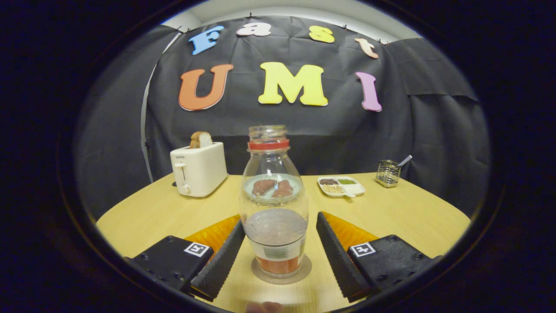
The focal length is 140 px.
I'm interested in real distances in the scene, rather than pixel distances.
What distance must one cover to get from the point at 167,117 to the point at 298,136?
0.71m

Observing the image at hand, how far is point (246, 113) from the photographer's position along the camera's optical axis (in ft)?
1.98

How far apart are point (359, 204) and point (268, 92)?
645mm

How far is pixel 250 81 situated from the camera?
582 millimetres

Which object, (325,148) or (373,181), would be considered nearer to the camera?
(373,181)

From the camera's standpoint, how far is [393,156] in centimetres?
75.3

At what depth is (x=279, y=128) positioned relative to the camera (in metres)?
0.10

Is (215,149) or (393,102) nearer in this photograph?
(215,149)

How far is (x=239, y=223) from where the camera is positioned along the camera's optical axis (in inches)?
4.76

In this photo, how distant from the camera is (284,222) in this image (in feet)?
0.33

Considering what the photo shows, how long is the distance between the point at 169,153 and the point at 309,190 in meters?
0.74

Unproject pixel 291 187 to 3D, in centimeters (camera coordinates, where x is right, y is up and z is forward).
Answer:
(0.7, -2.1, 10.3)

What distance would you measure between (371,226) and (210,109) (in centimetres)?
79.5

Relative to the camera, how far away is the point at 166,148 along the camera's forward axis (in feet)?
1.93

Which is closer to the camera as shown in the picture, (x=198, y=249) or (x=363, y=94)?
(x=198, y=249)

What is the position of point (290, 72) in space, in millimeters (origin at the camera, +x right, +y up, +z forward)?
(45, 530, 600)

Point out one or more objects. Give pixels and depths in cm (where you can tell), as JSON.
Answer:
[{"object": "clear glass bottle", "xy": [274, 204]}, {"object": "white toaster", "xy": [197, 169], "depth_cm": 35.3}, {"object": "wire holder", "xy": [388, 173]}, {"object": "wooden table", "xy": [152, 213]}, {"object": "round grey coaster", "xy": [306, 266], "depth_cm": 16.7}]

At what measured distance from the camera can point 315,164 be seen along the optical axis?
0.69 meters
